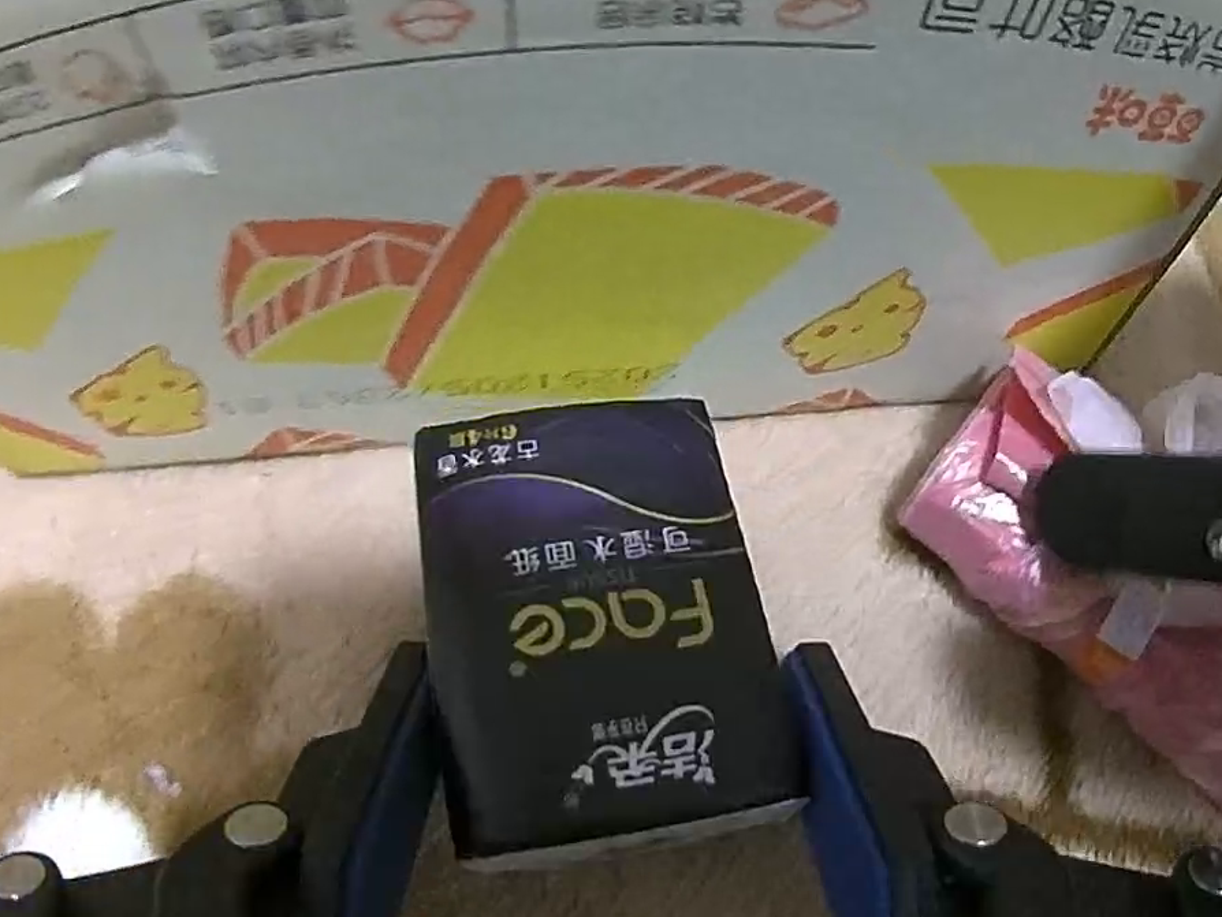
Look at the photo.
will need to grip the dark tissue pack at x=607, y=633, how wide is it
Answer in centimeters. About 4.5cm.
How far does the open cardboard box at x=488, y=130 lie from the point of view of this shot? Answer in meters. About 0.096m.
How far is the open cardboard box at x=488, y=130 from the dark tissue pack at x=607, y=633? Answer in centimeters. About 6.5cm.
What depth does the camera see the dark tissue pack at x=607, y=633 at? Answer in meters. About 0.109m.
